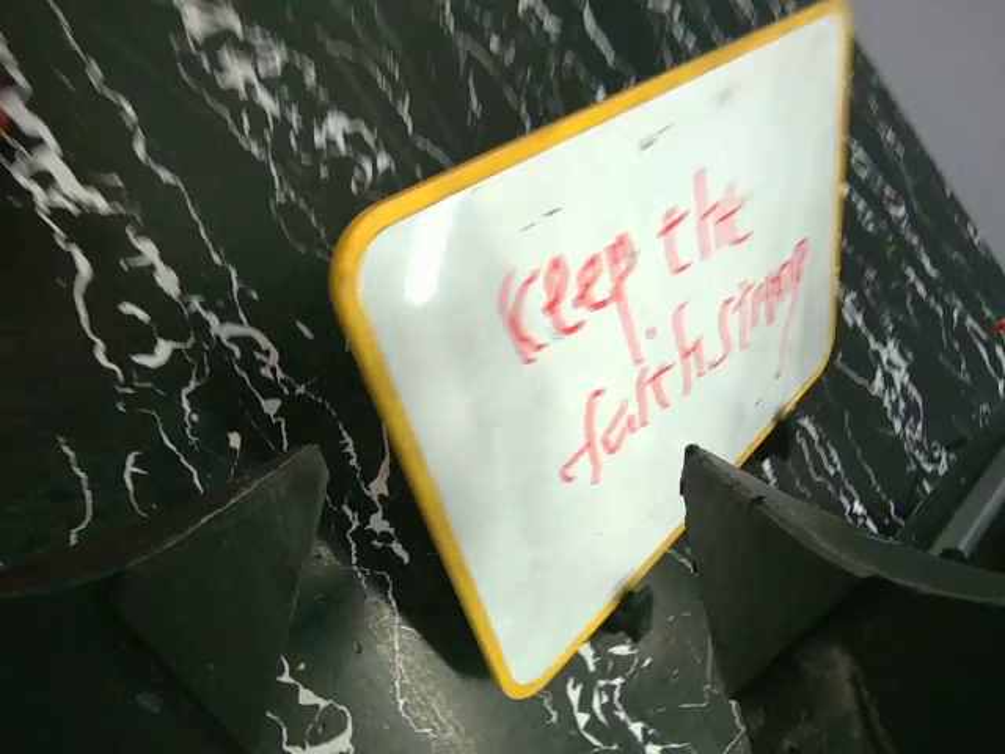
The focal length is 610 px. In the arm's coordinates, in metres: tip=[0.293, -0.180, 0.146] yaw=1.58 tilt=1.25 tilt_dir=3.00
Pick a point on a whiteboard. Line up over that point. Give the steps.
Whiteboard: at (602, 297)
Spot straight below the gripper: (433, 491)
Error right in the picture: about 0.054 m
Error up in the picture: about 0.073 m
Picture right, in the arm's axes = (cos(yaw), sin(yaw)) = (cos(1.58), sin(1.58)) = (-0.009, 1.000)
Picture up, in the arm's axes = (-sin(yaw), cos(yaw)) = (-1.000, -0.009)
Move = error right * picture right + error up * picture up = 0.054 * (-0.009, 1.000) + 0.073 * (-1.000, -0.009) = (-0.073, 0.053) m
Target = tip + move = (0.293, -0.180) + (-0.073, 0.053) = (0.220, -0.127) m
Distance to move = sqrt((-0.073)^2 + 0.053^2) = 0.090 m
Lined up before the move (within 0.02 m)? 0.090 >= 0.02, so no
